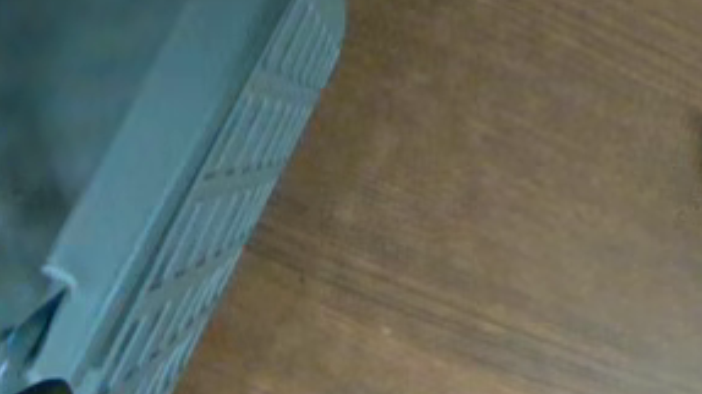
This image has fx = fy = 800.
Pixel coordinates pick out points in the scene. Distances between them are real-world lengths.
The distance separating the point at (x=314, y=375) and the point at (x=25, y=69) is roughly 21.5 centimetres.
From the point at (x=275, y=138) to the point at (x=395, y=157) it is 10.4 centimetres.
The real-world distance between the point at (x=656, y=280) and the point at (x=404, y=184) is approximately 14.2 centimetres.
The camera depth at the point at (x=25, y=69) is 42.9 centimetres.
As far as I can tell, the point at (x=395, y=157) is 42.4 centimetres from the camera.
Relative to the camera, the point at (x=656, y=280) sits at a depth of 40.3 centimetres.
